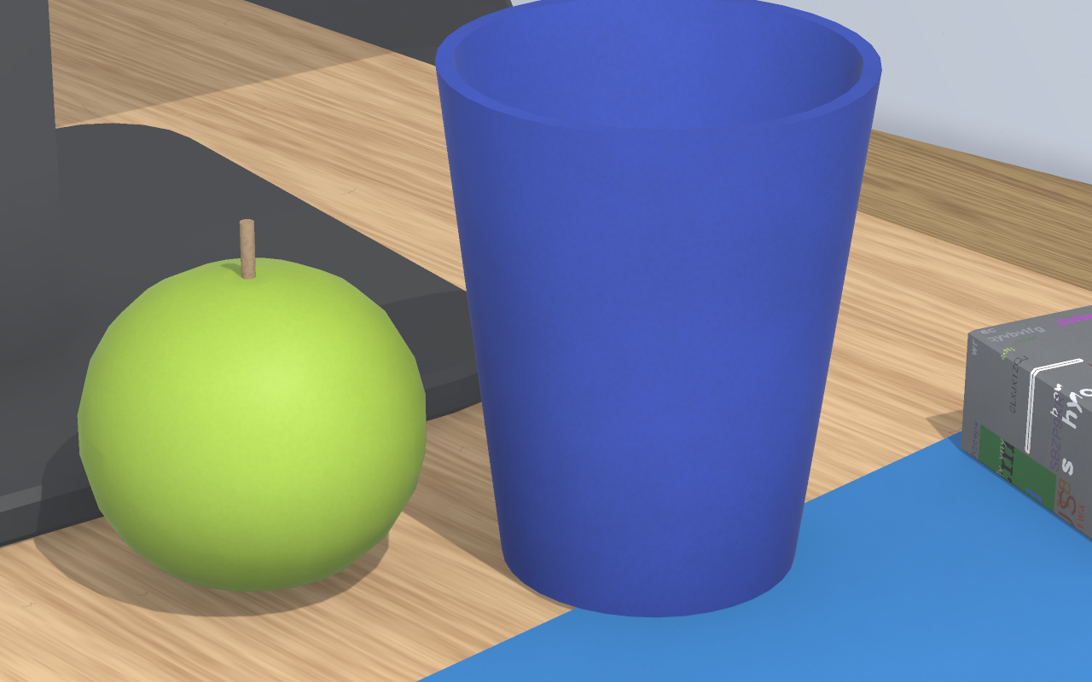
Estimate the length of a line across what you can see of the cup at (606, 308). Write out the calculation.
True size ≈ 6.3 cm
Edges: (468, 308), (839, 308)
Apparent size = 839 - 468 = 371 px
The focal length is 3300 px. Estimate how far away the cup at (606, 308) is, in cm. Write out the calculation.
Depth = focal length * true size / apparent size = 3300 * 6.3 / 371 = 56.0 cm
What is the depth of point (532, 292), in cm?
54.8
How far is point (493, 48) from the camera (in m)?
0.579
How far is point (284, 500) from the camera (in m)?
0.553
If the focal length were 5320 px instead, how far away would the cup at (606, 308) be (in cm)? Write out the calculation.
Depth = focal length * true size / apparent size = 5320 * 6.3 / 371 = 90.3 cm
